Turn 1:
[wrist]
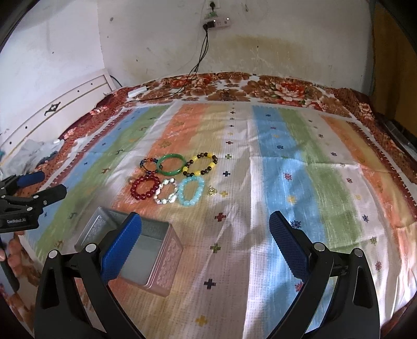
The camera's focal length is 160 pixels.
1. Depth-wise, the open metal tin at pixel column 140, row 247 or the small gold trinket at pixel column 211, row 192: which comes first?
open metal tin
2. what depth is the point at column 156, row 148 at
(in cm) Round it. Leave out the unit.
45
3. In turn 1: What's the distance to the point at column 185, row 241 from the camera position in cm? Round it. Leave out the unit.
24
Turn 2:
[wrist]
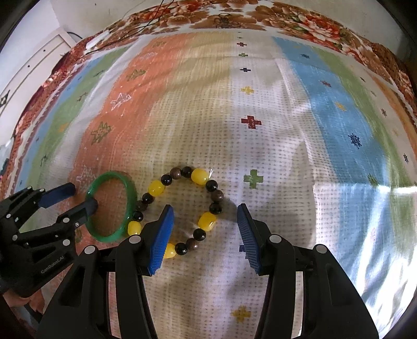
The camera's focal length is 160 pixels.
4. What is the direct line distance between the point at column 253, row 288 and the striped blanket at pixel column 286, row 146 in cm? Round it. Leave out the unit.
13
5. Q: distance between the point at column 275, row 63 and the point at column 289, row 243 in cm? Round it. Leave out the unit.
27
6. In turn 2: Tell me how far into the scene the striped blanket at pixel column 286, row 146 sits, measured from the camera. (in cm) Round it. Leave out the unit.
14
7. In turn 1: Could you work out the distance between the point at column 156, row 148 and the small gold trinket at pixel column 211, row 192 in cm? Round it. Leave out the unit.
24
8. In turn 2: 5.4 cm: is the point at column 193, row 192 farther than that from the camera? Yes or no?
yes
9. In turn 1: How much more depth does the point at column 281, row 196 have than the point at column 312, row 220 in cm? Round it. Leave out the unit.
5
